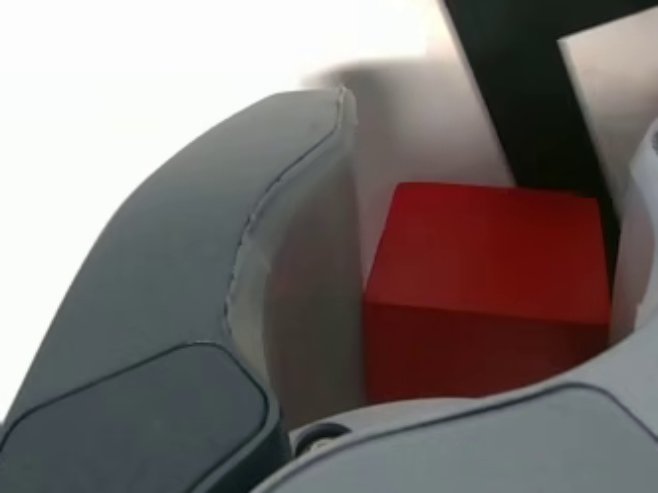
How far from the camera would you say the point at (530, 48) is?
Close to 13.9 centimeters.
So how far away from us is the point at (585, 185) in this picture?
Roughly 15.3 centimeters from the viewpoint.
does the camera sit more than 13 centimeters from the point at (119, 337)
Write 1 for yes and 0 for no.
0
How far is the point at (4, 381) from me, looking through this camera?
The camera is 22.9 centimeters from the point at (4, 381).
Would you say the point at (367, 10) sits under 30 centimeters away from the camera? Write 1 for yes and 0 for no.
1
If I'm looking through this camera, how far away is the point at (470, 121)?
It's 15.0 centimeters away.
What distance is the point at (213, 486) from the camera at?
Roughly 6.6 centimeters.
